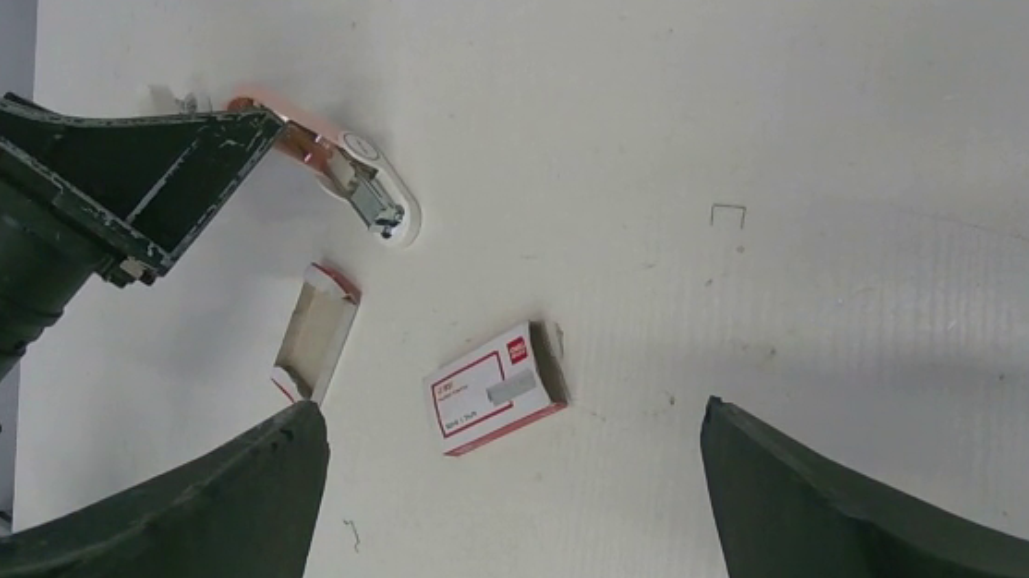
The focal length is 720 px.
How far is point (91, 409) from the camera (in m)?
0.580
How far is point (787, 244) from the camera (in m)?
0.253
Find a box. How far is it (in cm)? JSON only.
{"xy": [501, 386], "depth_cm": 31.1}
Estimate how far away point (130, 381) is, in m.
0.542
